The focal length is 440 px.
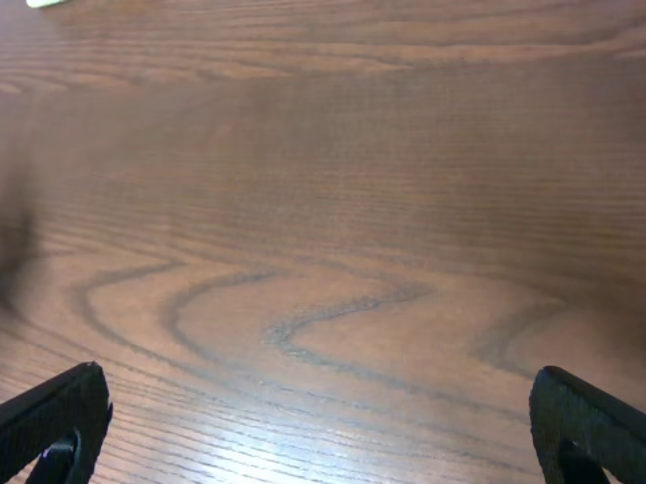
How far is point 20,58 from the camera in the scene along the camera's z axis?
1.675ft

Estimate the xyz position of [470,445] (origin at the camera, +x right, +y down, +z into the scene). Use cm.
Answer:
(8.5, 11.8, 25.4)

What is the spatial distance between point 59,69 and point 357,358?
0.461 meters

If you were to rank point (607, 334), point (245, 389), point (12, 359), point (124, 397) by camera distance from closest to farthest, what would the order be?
point (607, 334), point (245, 389), point (124, 397), point (12, 359)

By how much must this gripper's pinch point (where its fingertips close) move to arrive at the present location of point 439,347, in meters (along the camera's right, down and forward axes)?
(0.075, 0.032, 0.181)

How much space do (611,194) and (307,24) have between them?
283mm

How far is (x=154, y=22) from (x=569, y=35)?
1.300 feet

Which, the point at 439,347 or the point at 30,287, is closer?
the point at 439,347

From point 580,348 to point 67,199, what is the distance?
17.18 inches

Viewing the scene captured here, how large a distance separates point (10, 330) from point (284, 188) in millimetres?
279

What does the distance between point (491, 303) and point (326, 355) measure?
0.368 feet

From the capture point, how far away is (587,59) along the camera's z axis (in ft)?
1.011

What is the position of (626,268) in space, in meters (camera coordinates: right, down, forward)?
(0.179, 0.016, 0.260)

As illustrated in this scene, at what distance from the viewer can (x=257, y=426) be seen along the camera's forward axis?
292 millimetres

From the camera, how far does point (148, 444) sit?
1.017 feet

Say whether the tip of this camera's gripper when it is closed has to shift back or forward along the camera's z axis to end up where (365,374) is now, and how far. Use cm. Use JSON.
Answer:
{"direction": "forward", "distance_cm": 18.8}

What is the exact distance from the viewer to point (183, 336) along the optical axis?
0.330 meters

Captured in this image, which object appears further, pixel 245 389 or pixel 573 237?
pixel 245 389

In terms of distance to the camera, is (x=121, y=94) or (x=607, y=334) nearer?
(x=607, y=334)

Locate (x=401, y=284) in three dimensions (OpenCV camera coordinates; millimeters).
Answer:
(53, 29, 295)

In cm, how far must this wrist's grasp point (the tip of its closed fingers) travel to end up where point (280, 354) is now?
21.5

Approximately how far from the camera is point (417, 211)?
30.9 centimetres

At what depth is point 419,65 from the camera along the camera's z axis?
347 mm

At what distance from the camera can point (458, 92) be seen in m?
0.329

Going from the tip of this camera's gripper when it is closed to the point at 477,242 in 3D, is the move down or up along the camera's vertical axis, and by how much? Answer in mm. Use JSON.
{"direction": "up", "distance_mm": 34}

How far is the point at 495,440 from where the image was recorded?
0.251 meters

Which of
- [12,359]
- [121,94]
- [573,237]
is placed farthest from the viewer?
[121,94]
